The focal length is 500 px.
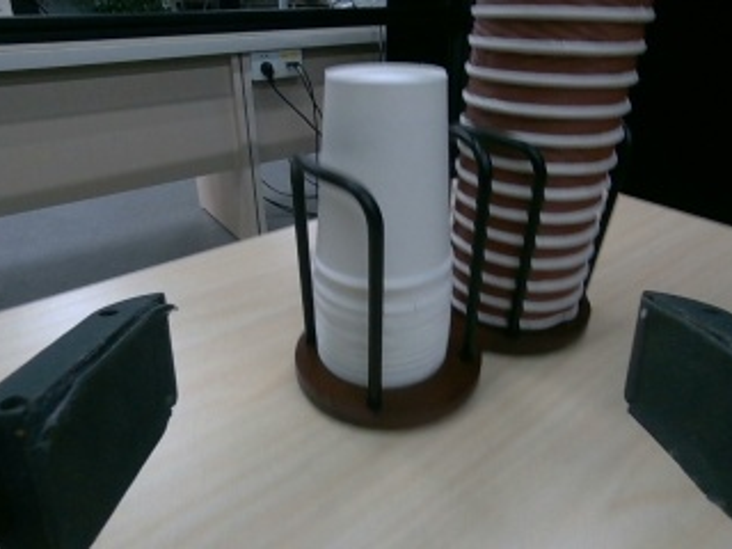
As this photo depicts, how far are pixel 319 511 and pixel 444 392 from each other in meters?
0.088

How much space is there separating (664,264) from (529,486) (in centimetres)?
26.4

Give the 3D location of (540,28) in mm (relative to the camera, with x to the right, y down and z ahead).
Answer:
(81, -114, 231)

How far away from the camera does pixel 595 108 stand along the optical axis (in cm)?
24.2

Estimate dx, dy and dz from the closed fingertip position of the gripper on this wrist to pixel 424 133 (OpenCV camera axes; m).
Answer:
(0.017, -0.069, 0.104)

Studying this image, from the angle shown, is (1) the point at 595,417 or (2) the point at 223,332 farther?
(2) the point at 223,332

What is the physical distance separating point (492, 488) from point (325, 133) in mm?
178

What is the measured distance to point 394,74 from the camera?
0.688 feet

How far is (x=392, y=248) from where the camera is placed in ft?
0.758

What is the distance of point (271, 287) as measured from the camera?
0.377 m

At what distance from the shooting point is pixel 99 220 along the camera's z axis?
6.768 ft

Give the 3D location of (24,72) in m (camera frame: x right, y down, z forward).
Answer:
(-0.843, -0.499, 1.207)

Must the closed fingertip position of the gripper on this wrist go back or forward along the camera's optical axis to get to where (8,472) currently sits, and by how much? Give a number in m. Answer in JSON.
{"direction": "back", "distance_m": 0.056}

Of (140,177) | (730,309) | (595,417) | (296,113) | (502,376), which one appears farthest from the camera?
(296,113)

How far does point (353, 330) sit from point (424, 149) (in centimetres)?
9.4

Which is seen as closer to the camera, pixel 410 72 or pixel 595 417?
pixel 410 72

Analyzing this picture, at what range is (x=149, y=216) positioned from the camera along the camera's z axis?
6.935ft

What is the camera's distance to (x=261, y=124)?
161.0 cm

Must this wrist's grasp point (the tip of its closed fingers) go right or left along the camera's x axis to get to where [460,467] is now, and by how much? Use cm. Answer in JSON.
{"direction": "right", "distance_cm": 3.6}

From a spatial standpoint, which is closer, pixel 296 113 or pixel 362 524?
pixel 362 524

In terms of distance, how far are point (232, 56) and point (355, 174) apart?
1.436 m

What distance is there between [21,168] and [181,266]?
47.04 inches

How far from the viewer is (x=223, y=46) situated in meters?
1.421

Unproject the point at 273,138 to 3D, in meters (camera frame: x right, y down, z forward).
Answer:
(-0.310, -0.455, 1.657)

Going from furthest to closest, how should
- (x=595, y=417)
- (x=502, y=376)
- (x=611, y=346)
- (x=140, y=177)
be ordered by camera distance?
(x=140, y=177) → (x=611, y=346) → (x=502, y=376) → (x=595, y=417)

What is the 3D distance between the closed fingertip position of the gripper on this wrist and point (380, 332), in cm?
11.7

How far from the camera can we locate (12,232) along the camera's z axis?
195.2 centimetres
